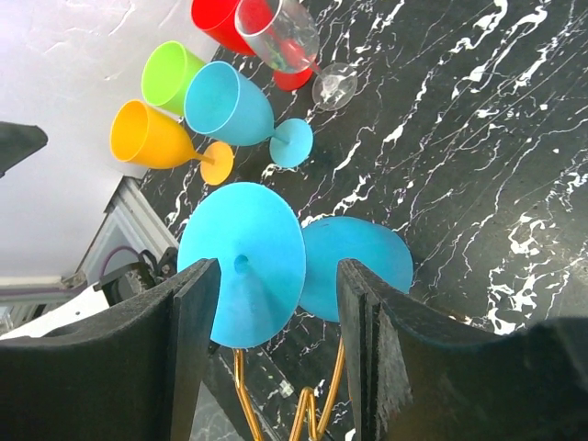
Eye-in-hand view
I need to know which of pixel (155, 229) and pixel (436, 208) is farther from the camera.
pixel (155, 229)
Distance of pixel (66, 111) from the lens, in cm?
58.8
Which one is more in the foreground, pixel (567, 376) or pixel (541, 289)?
pixel (567, 376)
